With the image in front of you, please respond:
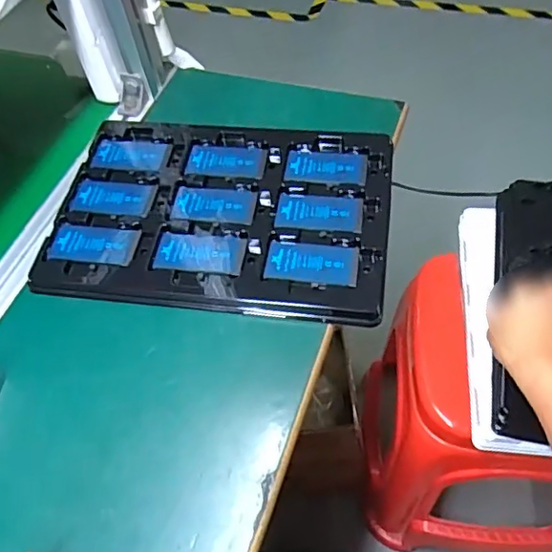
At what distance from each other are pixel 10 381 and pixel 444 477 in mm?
586

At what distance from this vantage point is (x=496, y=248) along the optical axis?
0.708 m

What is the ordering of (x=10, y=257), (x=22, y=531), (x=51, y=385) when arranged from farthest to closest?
1. (x=10, y=257)
2. (x=51, y=385)
3. (x=22, y=531)

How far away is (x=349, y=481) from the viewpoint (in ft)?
3.308

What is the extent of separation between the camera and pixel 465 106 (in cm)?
209.0

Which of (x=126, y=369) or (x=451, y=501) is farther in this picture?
(x=451, y=501)

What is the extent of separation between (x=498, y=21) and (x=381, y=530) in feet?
5.623

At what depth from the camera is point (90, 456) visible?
1.467ft

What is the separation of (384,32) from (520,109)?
0.566 m

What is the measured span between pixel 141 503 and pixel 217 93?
1.539 ft

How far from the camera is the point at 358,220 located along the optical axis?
54.2 centimetres

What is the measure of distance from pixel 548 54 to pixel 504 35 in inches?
6.36

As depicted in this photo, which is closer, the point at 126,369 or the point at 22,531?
the point at 22,531

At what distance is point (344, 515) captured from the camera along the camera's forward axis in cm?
107.5

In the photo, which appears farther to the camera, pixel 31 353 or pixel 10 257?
pixel 10 257

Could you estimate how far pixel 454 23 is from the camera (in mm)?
1980

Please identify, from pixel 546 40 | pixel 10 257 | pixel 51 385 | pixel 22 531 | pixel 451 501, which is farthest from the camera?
pixel 546 40

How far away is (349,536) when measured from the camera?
1058mm

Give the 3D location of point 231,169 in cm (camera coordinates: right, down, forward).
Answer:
(-4.7, -11.3, 59.2)

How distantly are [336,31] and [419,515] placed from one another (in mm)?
1717

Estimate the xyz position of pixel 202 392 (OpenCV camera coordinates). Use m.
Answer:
(-0.061, 0.098, 0.468)

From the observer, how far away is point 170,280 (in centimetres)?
51.9

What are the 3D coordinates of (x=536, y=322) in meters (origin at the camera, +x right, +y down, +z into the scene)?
(0.252, 0.045, 0.541)
